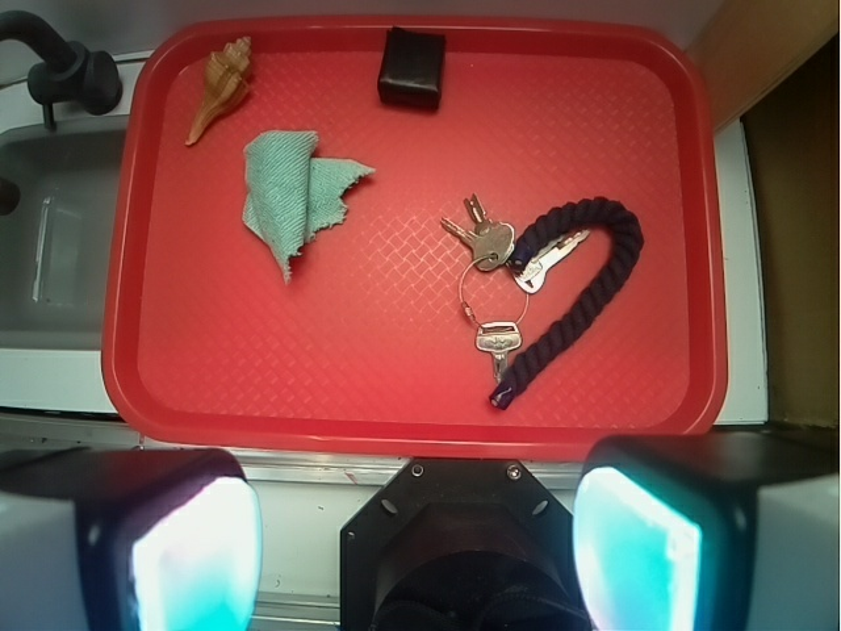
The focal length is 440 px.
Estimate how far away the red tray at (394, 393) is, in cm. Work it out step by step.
Real span: about 41.6 cm
Edge pixels: (115, 226), (720, 246)
Span in pixels = sqrt((720 - 115)^2 + (246 - 226)^2) = 605 px
Distance from the camera = focal length * real span / span in pixels = 440 * 41.6 / 605 = 30.3 cm
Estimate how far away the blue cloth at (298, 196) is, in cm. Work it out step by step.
Real span: about 7.6 cm
Edge pixels: (246, 148), (331, 226)
Span in pixels = sqrt((331 - 246)^2 + (226 - 148)^2) = 115 px
Distance from the camera = focal length * real span / span in pixels = 440 * 7.6 / 115 = 29.1 cm
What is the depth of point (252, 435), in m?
0.28
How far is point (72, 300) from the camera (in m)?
0.33
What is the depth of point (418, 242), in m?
0.30
